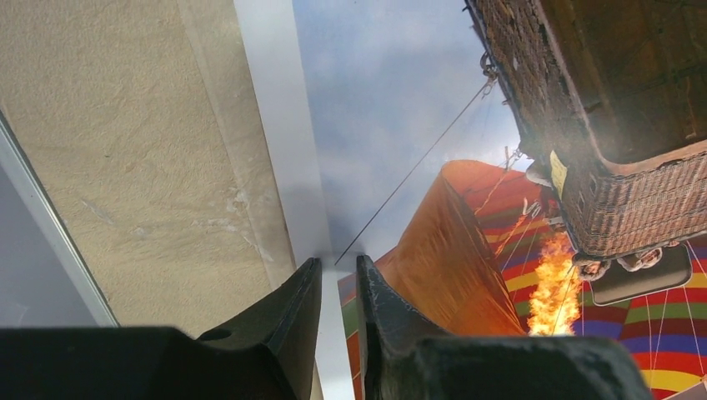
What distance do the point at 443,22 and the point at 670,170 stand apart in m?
0.108

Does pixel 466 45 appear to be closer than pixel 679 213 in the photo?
Yes

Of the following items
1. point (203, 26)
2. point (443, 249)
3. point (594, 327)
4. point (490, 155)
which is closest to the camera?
point (203, 26)

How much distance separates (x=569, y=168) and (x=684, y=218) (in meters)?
0.059

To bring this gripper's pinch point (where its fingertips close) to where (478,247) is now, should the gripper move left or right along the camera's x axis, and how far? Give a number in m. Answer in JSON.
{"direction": "right", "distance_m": 0.058}

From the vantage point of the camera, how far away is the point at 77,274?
17.7 cm

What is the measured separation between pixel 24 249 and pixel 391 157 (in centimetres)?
17.5

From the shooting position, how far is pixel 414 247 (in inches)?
5.94

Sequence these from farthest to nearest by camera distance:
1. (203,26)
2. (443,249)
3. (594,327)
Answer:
(594,327)
(443,249)
(203,26)

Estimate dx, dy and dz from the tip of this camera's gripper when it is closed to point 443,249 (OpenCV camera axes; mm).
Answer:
(44, -6, 3)

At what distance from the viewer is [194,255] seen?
152 millimetres

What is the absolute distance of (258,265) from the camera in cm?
15.5

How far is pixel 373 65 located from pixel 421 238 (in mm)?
71

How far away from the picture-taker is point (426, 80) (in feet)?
0.387

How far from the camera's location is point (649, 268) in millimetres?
159

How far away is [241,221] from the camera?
0.145 metres

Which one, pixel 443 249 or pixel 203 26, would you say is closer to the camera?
pixel 203 26

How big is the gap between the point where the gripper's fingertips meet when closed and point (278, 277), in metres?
0.031

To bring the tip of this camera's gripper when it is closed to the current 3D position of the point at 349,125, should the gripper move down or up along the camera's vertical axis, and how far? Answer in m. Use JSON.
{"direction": "up", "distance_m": 0.052}

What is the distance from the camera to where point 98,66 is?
116 millimetres

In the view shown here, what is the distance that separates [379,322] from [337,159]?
0.224 feet

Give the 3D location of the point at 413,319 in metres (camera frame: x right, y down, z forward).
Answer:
(0.013, 0.027, 0.083)

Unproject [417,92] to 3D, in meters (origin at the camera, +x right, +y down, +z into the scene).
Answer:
(0.020, -0.037, 0.120)

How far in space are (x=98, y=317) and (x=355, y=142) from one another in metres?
0.174

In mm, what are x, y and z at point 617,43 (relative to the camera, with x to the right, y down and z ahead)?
(84, -52, 115)

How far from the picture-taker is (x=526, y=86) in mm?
120

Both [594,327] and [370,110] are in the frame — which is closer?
[370,110]
